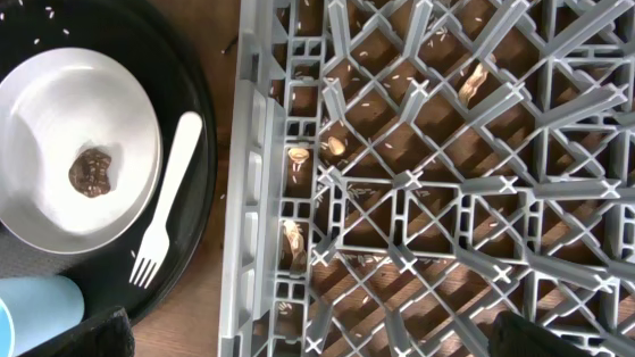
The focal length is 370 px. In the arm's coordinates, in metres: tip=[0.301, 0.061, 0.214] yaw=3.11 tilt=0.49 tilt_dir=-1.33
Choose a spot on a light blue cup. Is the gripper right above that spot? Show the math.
Light blue cup: at (25, 300)
Where the gripper would land: (343, 248)
Gap right in the picture ≈ -0.242 m
Gap up in the picture ≈ -0.041 m
Picture right, in the arm's axes = (cos(yaw), sin(yaw)) = (cos(3.11), sin(3.11)) = (-1.000, 0.032)
Picture up, in the arm's axes = (-sin(yaw), cos(yaw)) = (-0.032, -1.000)
Move = gap right × picture right + gap up × picture up = -0.242 × (-1.000, 0.032) + (-0.041) × (-0.032, -1.000) = (0.243, 0.033) m
Target = tip + move = (0.301, 0.061) + (0.243, 0.033) = (0.544, 0.094) m
Distance to move = √(0.243² + 0.033²) = 0.245 m
Lined up (within 0.02 m)? 0.245 ≥ 0.02, so no
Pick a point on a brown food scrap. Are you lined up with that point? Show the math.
Brown food scrap: at (88, 171)
Where the gripper would land: (343, 248)
Gap right in the picture ≈ -0.235 m
Gap up in the picture ≈ 0.065 m
Picture right, in the arm's axes = (cos(yaw), sin(yaw)) = (cos(3.11), sin(3.11)) = (-1.000, 0.032)
Picture up, in the arm's axes = (-sin(yaw), cos(yaw)) = (-0.032, -1.000)
Move = gap right × picture right + gap up × picture up = -0.235 × (-1.000, 0.032) + 0.065 × (-0.032, -1.000) = (0.233, -0.073) m
Target = tip + move = (0.301, 0.061) + (0.233, -0.073) = (0.534, -0.012) m
Distance to move = √(0.233² + (-0.073)²) = 0.244 m
Lined up (within 0.02 m)? 0.244 ≥ 0.02, so no
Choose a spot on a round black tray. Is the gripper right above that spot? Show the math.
Round black tray: at (113, 24)
Where the gripper would land: (343, 248)
Gap right in the picture ≈ -0.220 m
Gap up in the picture ≈ 0.206 m
Picture right, in the arm's axes = (cos(yaw), sin(yaw)) = (cos(3.11), sin(3.11)) = (-1.000, 0.032)
Picture up, in the arm's axes = (-sin(yaw), cos(yaw)) = (-0.032, -1.000)
Move = gap right × picture right + gap up × picture up = -0.220 × (-1.000, 0.032) + 0.206 × (-0.032, -1.000) = (0.213, -0.213) m
Target = tip + move = (0.301, 0.061) + (0.213, -0.213) = (0.514, -0.152) m
Distance to move = √(0.213² + (-0.213)²) = 0.301 m
Lined up (within 0.02 m)? 0.301 ≥ 0.02, so no
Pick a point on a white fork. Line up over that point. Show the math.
White fork: at (156, 241)
Where the gripper would land: (343, 248)
Gap right in the picture ≈ -0.168 m
Gap up in the picture ≈ 0.002 m
Picture right, in the arm's axes = (cos(yaw), sin(yaw)) = (cos(3.11), sin(3.11)) = (-1.000, 0.032)
Picture up, in the arm's axes = (-sin(yaw), cos(yaw)) = (-0.032, -1.000)
Move = gap right × picture right + gap up × picture up = -0.168 × (-1.000, 0.032) + 0.002 × (-0.032, -1.000) = (0.168, -0.007) m
Target = tip + move = (0.301, 0.061) + (0.168, -0.007) = (0.469, 0.054) m
Distance to move = √(0.168² + (-0.007)²) = 0.168 m
Lined up before the move (within 0.02 m)? 0.168 ≥ 0.02, so no
